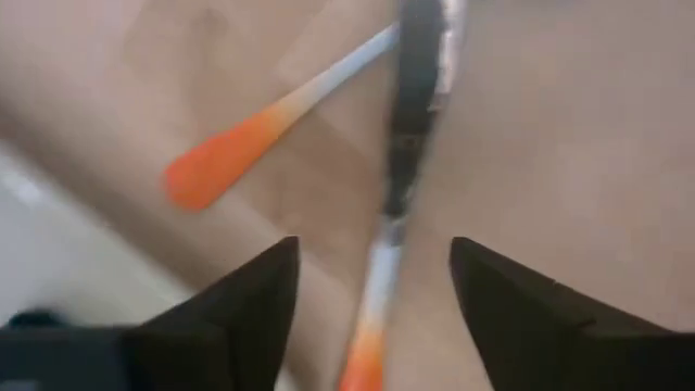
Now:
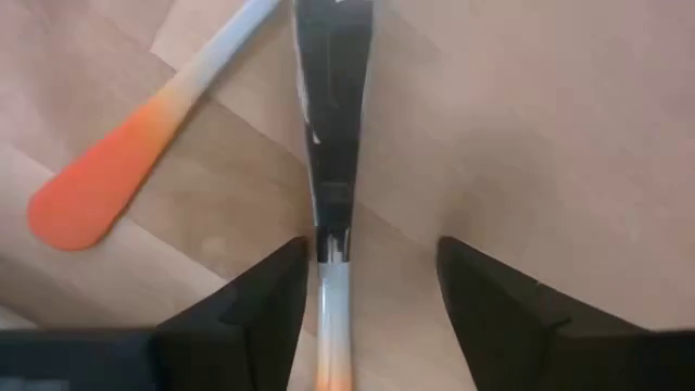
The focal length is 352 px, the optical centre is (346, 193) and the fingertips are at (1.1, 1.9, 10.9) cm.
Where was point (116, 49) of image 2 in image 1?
[248, 68]
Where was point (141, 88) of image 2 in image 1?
[261, 99]
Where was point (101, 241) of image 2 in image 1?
[210, 205]
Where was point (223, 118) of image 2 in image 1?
[321, 129]
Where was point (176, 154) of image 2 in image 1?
[279, 150]
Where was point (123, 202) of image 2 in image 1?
[232, 179]
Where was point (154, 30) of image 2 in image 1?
[278, 58]
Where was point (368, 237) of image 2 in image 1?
[416, 230]
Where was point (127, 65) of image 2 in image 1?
[254, 81]
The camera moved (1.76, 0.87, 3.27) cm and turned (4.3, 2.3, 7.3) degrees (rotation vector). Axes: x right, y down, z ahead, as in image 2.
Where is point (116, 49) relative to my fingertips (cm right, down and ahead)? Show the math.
In image 1: (248, 68)
Lens distortion: small
Corrected for the turn = (248, 68) rotated by (-4.3, -2.3, -7.3) degrees = (222, 110)
Parallax in x = 222 - 116 = 106 px
Pixels from centre = 222 - 346 = -124 px
Depth = (focal length · move right - pixels from centre · move ahead) / parallax = (352 · 1.76 - (-124) · 3.27) / 106 = (619.52 - (-405.48)) / 106 = 1025 / 106 = 9.7 cm
Right of the camera = (x - centre x) · depth / focal length = (116 - 346) · 9.7 / 352 = -6.3 cm
Down from the camera = (y - centre y) · depth / focal length = (49 - 193) · 9.7 / 352 = -4.0 cm
From the fingertips = (right, down, depth) - fingertips = (-6.3, -4.0, 9.7) - (1.1, 1.9, 10.9) = (-7.4, -5.9, -1.2) cm
Between the fingers? no
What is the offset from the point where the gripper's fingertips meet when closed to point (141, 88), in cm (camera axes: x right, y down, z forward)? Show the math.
In image 1: (261, 99)
Lens distortion: small
Corrected for the turn = (261, 99) rotated by (-4.3, -2.3, -7.3) degrees = (238, 138)
Parallax in x = 238 - 141 = 97 px
Pixels from centre = 238 - 346 = -108 px
Depth = (focal length · move right - pixels from centre · move ahead) / parallax = (352 · 1.76 - (-108) · 3.27) / 97 = (619.52 - (-353.16)) / 97 = 972.68 / 97 = 10.0 cm
Right of the camera = (x - centre x) · depth / focal length = (141 - 346) · 10.0 / 352 = -5.8 cm
Down from the camera = (y - centre y) · depth / focal length = (88 - 193) · 10.0 / 352 = -3.0 cm
From the fingertips = (right, down, depth) - fingertips = (-5.8, -3.0, 10.0) - (1.1, 1.9, 10.9) = (-6.9, -4.9, -0.9) cm
Between the fingers? no
